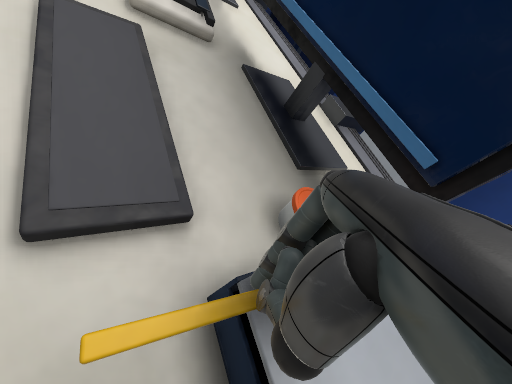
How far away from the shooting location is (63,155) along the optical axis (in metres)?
0.23

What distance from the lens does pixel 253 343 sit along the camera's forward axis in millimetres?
237

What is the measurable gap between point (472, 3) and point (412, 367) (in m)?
0.43

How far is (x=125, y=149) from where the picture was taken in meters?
0.27

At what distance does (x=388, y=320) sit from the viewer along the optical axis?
23.1cm

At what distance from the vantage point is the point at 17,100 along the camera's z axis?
26.5 cm

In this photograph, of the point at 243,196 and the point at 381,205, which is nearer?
the point at 381,205

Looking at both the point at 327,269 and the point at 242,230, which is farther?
the point at 242,230

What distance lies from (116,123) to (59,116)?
0.06m

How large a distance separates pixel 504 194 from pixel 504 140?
2.72 meters

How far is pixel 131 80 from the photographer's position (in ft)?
1.13

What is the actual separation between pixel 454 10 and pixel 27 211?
54.1 cm

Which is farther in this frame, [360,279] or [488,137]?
[488,137]

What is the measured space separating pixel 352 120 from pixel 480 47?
452mm

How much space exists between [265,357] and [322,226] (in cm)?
10.8

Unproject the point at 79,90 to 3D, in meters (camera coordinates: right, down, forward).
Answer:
(-0.225, -0.129, 0.287)

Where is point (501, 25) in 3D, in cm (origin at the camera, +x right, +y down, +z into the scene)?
(29.4, -19.9, 27.0)

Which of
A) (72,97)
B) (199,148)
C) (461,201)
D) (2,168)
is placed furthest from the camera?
(461,201)

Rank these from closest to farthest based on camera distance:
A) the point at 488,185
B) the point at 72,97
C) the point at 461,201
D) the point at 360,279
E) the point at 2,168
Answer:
1. the point at 360,279
2. the point at 2,168
3. the point at 72,97
4. the point at 488,185
5. the point at 461,201

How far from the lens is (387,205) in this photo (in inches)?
3.26

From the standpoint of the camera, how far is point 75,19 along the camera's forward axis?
0.36 m

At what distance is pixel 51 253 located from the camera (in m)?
0.20

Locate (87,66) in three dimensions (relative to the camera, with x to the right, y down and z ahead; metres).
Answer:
(-0.237, -0.176, 0.317)
